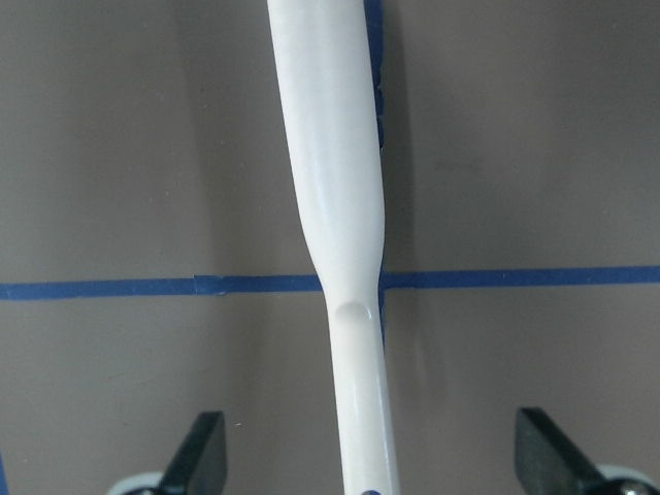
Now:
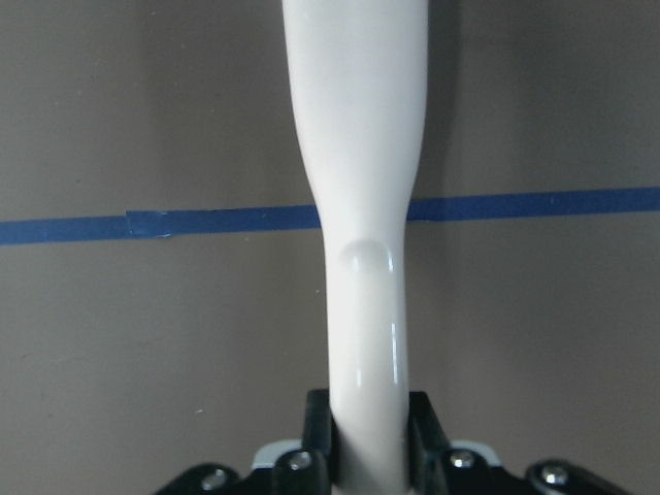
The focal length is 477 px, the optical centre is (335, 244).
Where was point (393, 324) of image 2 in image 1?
[378, 367]
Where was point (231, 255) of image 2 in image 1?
[268, 308]
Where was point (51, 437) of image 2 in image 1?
[125, 441]
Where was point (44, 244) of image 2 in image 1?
[133, 297]
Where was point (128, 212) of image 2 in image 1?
[195, 276]
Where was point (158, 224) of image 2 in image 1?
[216, 285]
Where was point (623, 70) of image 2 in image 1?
[553, 186]
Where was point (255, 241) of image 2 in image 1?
[285, 299]
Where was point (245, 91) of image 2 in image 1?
[283, 194]
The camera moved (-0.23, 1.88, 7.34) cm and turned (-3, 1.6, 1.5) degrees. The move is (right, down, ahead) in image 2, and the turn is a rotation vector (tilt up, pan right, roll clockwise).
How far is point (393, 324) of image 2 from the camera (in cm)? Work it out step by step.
Match in image 1: (378, 367)
Lens distortion: small
Corrected for the turn = (378, 367) rotated by (3, -1.6, -1.5) degrees = (367, 339)
Parallax in x = 367 − 393 = -26 px
Pixels from centre = 367 − 335 = 32 px
Depth = (focal length × move right − pixels from centre × move ahead) ÷ parallax = (477 × (-0.23) − 32 × 7.34) ÷ (-26) = (-109.71 − 234.88) ÷ (-26) = -344.59 ÷ (-26) = 13.3 cm
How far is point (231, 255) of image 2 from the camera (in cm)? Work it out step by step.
Match in image 1: (268, 308)
Lens distortion: small
Corrected for the turn = (268, 308) rotated by (3, -1.6, -1.5) degrees = (256, 285)
Parallax in y = 285 − 255 = 30 px
Pixels from centre = 285 − 244 = 41 px
Depth = (focal length × move down − pixels from centre × move ahead) ÷ parallax = (477 × 1.88 − 41 × 7.34) ÷ 30 = (896.76 − 300.94) ÷ 30 = 595.82 ÷ 30 = 19.9 cm
